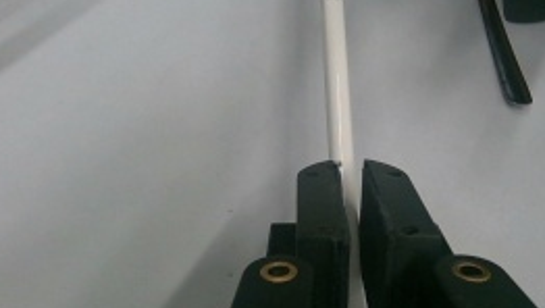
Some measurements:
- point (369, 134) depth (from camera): 15 centimeters
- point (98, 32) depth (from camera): 16 centimeters
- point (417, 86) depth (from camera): 16 centimeters
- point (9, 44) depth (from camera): 16 centimeters
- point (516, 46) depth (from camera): 18 centimeters
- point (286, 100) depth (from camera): 16 centimeters
